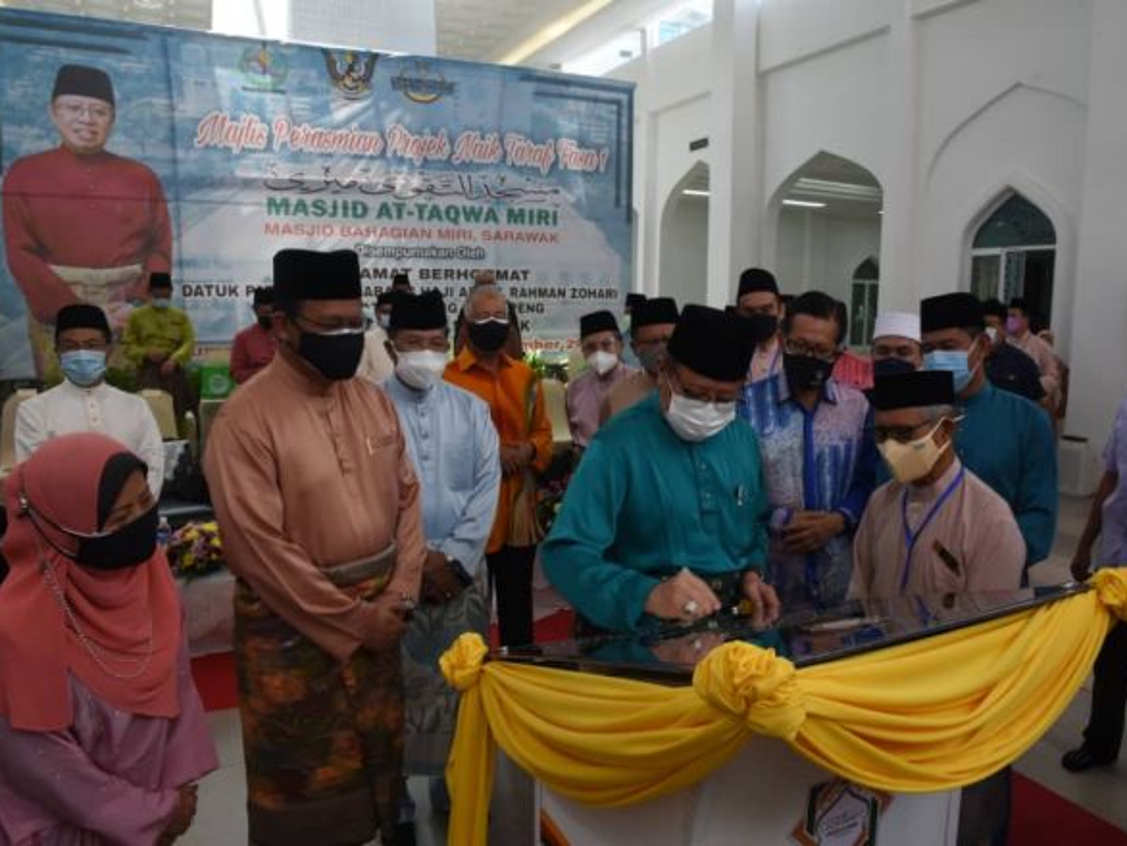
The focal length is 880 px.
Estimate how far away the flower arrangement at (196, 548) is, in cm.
404.7
